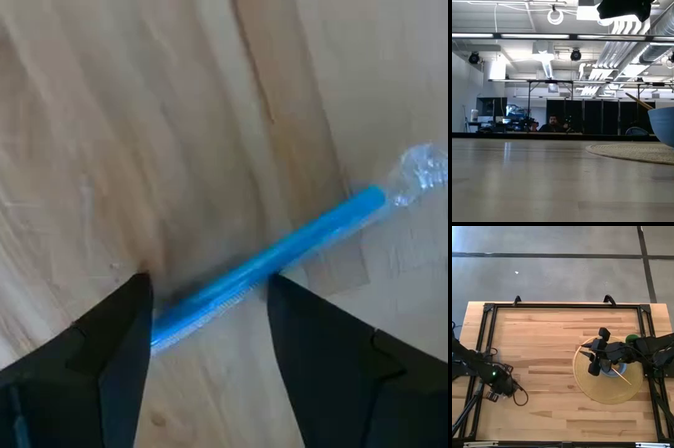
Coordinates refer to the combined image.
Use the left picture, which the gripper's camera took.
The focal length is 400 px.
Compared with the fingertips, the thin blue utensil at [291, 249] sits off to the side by 0.018 m right.
